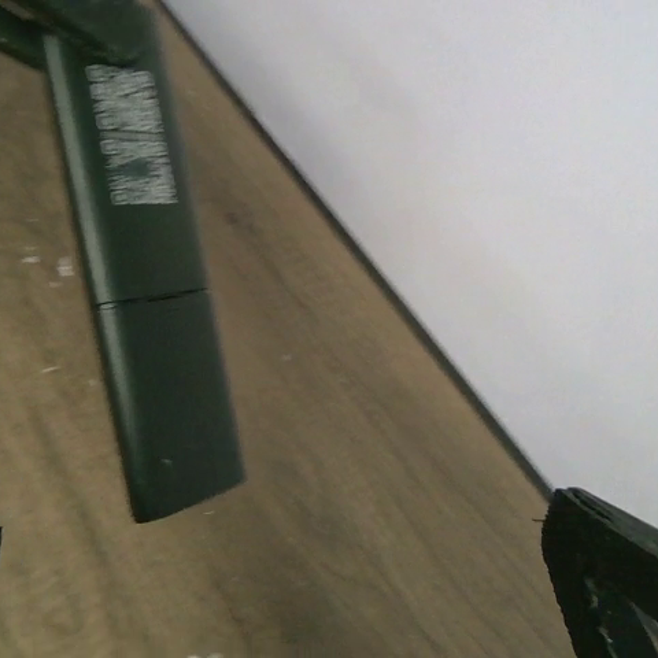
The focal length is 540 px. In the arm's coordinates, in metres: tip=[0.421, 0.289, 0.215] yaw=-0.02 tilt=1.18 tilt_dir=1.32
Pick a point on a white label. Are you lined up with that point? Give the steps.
White label: pixel (133, 137)
Going straight down, the gripper lands at: (70, 657)
Offset right in the image ≈ -0.046 m (measured parallel to the ground, though from here the point appears right of the landing spot)
Offset up in the image ≈ 0.108 m
Image right, in the arm's axes = (cos(yaw), sin(yaw)) = (cos(-0.02), sin(-0.02)) = (1.000, -0.020)
Image up, in the arm's axes = (-sin(yaw), cos(yaw)) = (0.020, 1.000)
Move = offset right × image right + offset up × image up = -0.046 × (1.000, -0.020) + 0.108 × (0.020, 1.000) = (-0.044, 0.109) m
New position = tip + move = (0.421, 0.289) + (-0.044, 0.109) = (0.377, 0.398) m
Length of the move = √((-0.044)² + 0.109²) = 0.118 m
Lined up (within 0.02 m)? 0.118 ≥ 0.02, so no
